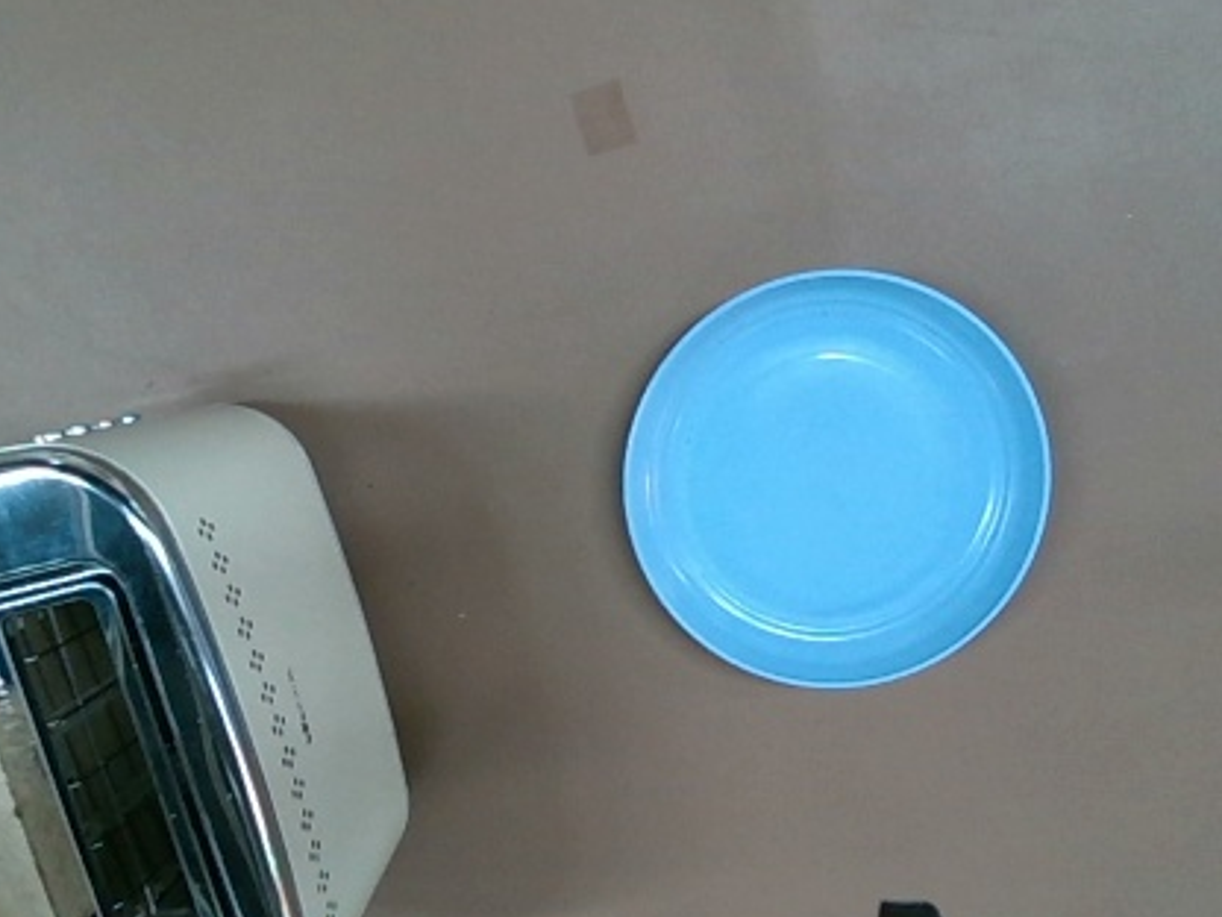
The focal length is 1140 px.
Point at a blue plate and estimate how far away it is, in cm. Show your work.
Location: (835, 457)
Edge pixels: (624, 479), (1050, 479)
Span in the image = 1050 - 624 = 426 px
Actual span ≈ 20.1 cm
Distance from the camera = focal length · actual span / span in the image = 1140 · 20.1 / 426 = 53.8 cm
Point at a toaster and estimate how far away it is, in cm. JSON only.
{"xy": [136, 577], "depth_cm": 38.9}
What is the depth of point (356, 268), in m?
0.55
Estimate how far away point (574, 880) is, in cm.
60.1
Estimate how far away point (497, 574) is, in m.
0.57
